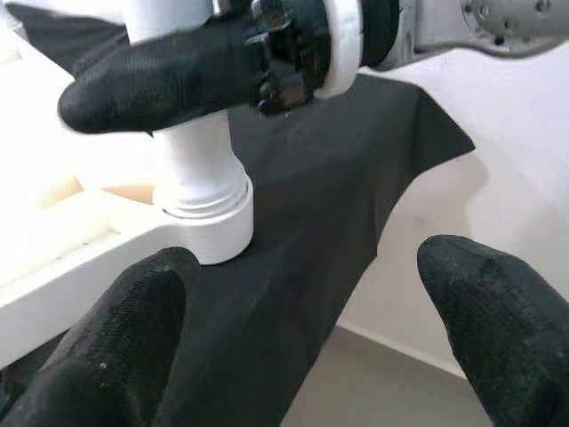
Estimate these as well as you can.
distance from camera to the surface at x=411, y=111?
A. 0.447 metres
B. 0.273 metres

A

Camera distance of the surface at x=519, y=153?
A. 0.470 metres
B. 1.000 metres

A

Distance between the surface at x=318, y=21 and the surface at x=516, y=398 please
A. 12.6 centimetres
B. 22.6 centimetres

A

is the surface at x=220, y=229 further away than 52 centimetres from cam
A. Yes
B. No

B

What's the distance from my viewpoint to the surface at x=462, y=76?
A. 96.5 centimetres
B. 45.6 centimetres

B

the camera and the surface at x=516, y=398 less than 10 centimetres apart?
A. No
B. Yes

B

